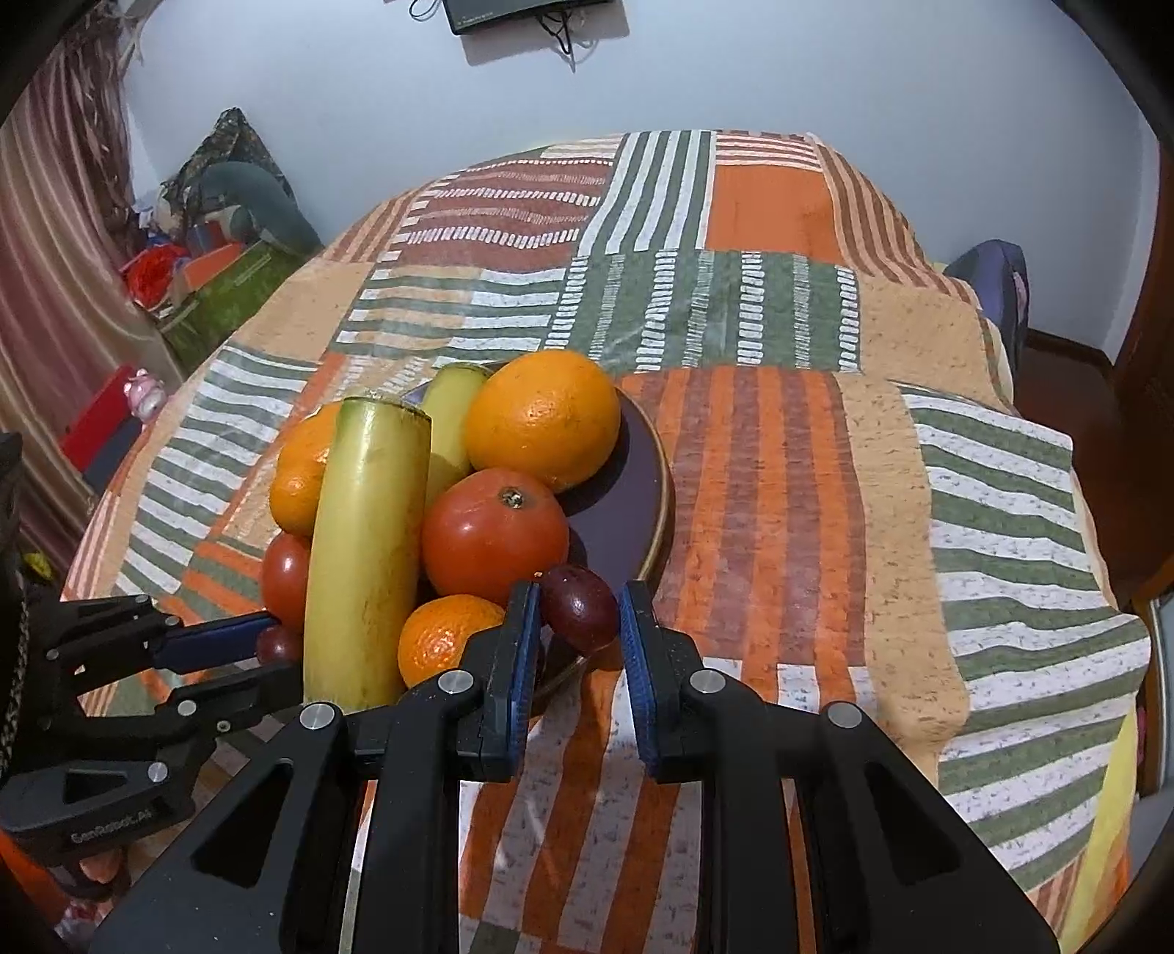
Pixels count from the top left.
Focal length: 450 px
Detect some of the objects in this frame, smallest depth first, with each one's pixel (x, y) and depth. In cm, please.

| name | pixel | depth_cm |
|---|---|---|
| orange fruit | [432, 641] | 11.4 |
| red tomato | [495, 529] | 13.1 |
| orange fruit | [296, 486] | 14.4 |
| red tomato | [285, 566] | 15.1 |
| orange fruit | [552, 417] | 15.8 |
| dark purple plate | [620, 520] | 16.1 |
| green box | [210, 315] | 96.8 |

